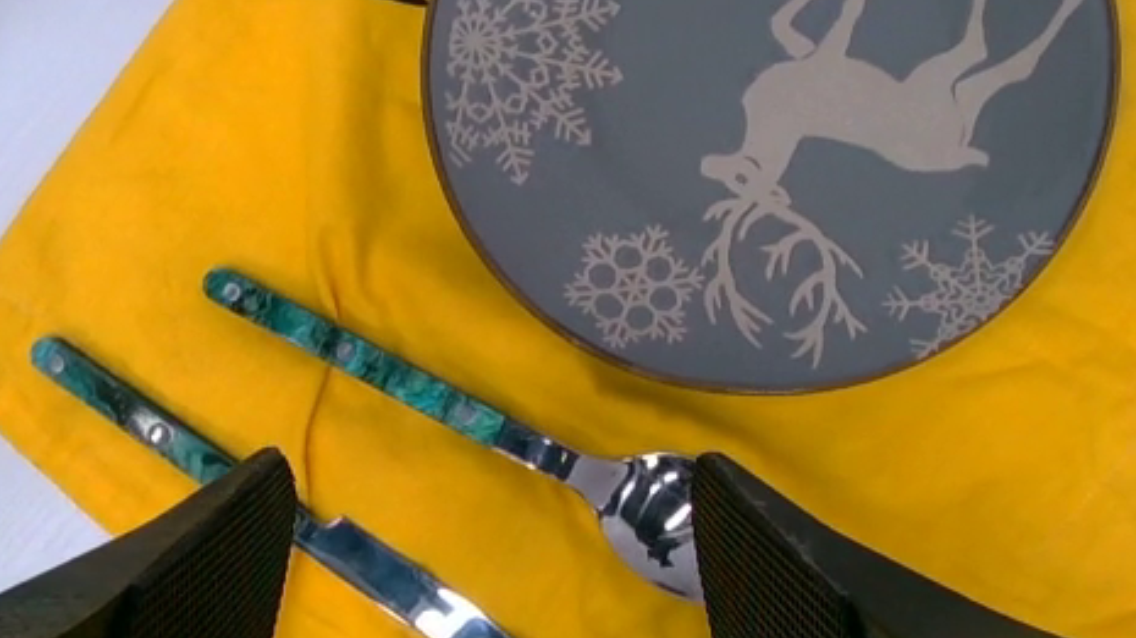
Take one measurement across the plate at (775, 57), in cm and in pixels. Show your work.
Real span ≈ 21.0 cm
Edges: (426, 80), (1115, 80)
Apparent span = 1115 - 426 = 689 px
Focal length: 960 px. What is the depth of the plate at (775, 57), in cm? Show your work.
Depth = focal length · real span / apparent span = 960 · 21.0 / 689 = 29.3 cm
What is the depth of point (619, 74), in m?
0.316
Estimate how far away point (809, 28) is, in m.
0.311
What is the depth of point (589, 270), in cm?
30.6
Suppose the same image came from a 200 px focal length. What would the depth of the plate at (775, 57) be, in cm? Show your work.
Depth = focal length · real span / apparent span = 200 · 21.0 / 689 = 6.1 cm
